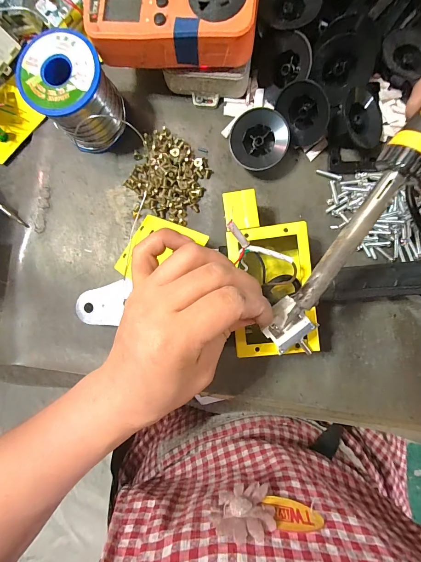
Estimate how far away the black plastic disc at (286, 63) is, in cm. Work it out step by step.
Opposite edges: (273, 31), (273, 105)
Real size ≈ 6.3 cm
Size in pixels = 105 − 31 = 74 px
Focal length ≈ 290 px
Depth = focal length × real size ÷ size in pixels = 290 × 6.3 ÷ 74 = 24.7 cm
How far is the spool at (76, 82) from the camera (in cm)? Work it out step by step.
Opposite edges: (28, 43), (120, 136)
Real size ≈ 11.3 cm
Size in pixels = √((120 − 28)² + (136 − 43)²) = 131 px
Depth = focal length × real size ÷ size in pixels = 290 × 11.3 ÷ 131 = 25.0 cm
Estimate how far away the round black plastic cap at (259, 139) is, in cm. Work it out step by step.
Opposite edges: (259, 107), (259, 171)
Real size ≈ 5.6 cm
Size in pixels = 171 − 107 = 64 px
Depth = focal length × real size ÷ size in pixels = 290 × 5.6 ÷ 64 = 25.4 cm
